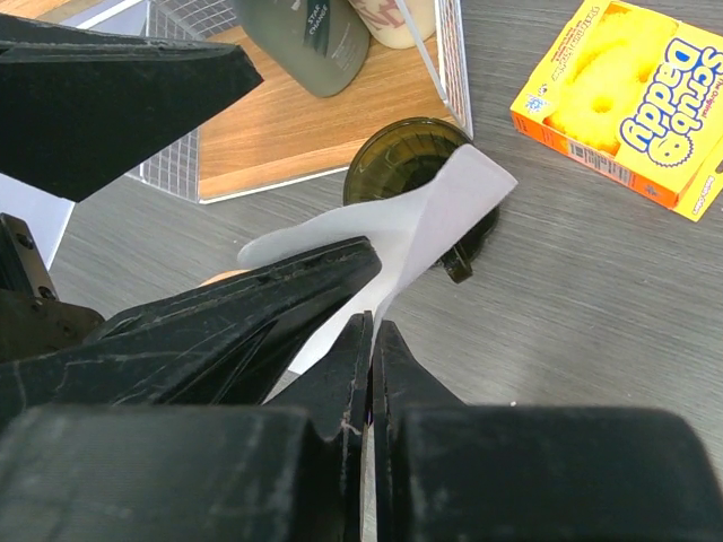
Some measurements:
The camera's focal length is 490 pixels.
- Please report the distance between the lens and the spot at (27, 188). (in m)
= 0.635
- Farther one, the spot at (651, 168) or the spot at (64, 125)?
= spot at (651, 168)
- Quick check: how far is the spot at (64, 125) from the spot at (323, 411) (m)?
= 0.115
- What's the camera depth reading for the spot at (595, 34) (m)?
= 0.344
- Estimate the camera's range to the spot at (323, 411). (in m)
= 0.077
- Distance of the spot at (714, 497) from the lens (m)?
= 0.030
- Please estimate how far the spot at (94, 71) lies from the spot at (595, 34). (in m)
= 0.344
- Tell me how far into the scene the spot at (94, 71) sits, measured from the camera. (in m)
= 0.128
